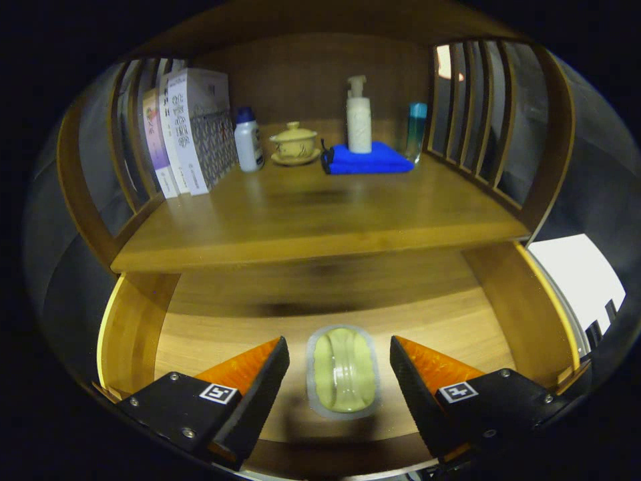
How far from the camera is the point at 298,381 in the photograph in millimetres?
189

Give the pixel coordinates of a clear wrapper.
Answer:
(343,371)

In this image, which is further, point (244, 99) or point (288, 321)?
point (244, 99)

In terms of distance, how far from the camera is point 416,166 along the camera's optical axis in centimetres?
35.0

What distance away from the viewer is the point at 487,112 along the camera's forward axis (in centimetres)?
19.5

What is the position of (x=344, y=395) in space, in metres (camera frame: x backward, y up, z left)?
(-0.148, -0.159, -0.018)

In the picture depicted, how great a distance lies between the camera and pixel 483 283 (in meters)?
0.257

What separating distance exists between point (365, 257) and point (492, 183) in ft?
0.846

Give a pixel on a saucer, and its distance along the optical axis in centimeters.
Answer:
(294,162), 34.5 centimeters

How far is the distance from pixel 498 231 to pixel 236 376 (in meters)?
0.279

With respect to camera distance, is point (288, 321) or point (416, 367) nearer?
point (416, 367)

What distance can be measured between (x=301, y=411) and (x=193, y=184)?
374 mm

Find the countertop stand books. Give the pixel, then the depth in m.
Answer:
(188,130), 0.224 m

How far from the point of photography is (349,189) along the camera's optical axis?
273 mm

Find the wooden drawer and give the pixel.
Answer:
(131, 327)

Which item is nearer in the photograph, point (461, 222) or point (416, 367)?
point (416, 367)

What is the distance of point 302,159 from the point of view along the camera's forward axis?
1.130 feet

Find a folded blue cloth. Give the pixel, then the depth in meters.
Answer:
[365,160], 0.314 meters

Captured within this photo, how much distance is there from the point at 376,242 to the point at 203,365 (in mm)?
265

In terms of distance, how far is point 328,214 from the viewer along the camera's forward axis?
0.227m

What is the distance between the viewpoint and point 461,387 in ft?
0.176

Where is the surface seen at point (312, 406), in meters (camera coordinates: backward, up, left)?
(-0.162, -0.195, 0.013)

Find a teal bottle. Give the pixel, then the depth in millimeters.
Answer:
(416, 130), 327 millimeters
